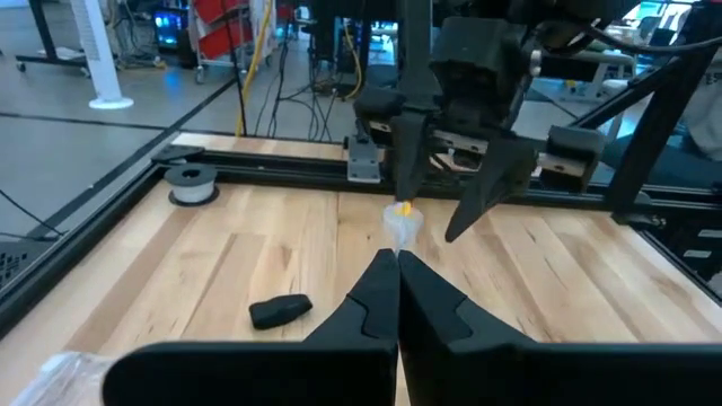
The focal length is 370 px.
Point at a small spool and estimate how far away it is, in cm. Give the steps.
Pixel: (188, 176)
Edges: (172, 187), (213, 182)
Span in the image = sqrt((213 - 172)^2 + (187 - 182)^2) = 41 px
Actual span ≈ 5.2 cm
Depth = focal length * actual span / span in the image = 370 * 5.2 / 41 = 46.9 cm
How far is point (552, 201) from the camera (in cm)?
58.8
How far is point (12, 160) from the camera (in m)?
2.06
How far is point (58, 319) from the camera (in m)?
0.32
